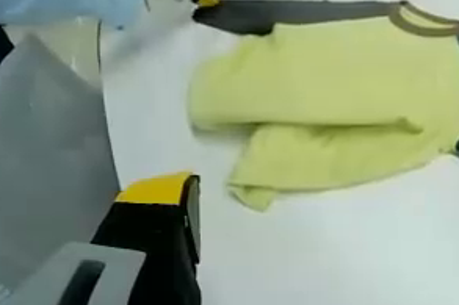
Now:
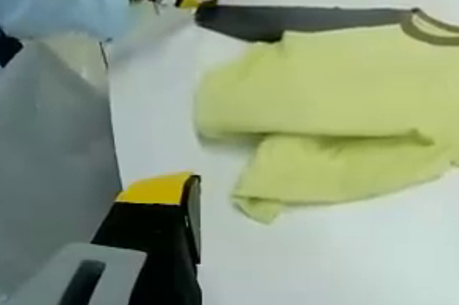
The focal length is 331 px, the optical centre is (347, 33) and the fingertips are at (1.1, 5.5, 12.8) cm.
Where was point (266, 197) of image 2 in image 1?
[260, 185]
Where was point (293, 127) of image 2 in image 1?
[286, 117]
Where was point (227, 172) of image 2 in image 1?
[222, 162]
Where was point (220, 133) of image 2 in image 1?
[213, 124]
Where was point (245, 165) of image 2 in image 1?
[239, 154]
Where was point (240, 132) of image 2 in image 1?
[234, 122]
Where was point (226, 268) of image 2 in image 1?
[224, 264]
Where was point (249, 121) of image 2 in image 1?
[243, 112]
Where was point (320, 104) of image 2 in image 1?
[311, 94]
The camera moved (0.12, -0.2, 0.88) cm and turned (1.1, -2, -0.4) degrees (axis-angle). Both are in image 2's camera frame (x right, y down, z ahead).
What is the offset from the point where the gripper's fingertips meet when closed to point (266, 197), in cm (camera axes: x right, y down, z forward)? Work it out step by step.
Match in image 1: (260, 185)
Lens distortion: too large to triangulate
Depth ≈ 24.5 cm
Right of the camera ≈ -6.7 cm
Down from the camera ≈ 13.6 cm
Offset = (right, down, depth) − fingertips = (-6.7, 13.6, 24.5) − (1.1, 5.5, 12.8) = (-7.8, 8.1, 11.7) cm
Between the fingers? no
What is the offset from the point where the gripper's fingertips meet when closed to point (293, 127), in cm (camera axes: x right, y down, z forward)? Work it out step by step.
Match in image 1: (286, 117)
Lens distortion: small
Without the rotation = (286, 117) rotated by (-1.1, 2, 0.4) degrees = (297, 123)
Disparity in x = 297 − 293 = 4 px, too small to triangulate
Depth ≈ 29.7 cm
Right of the camera ≈ -5.0 cm
Down from the camera ≈ 8.8 cm
Offset = (right, down, depth) − fingertips = (-5.0, 8.8, 29.7) − (1.1, 5.5, 12.8) = (-6.1, 3.3, 16.9) cm
Between the fingers? no
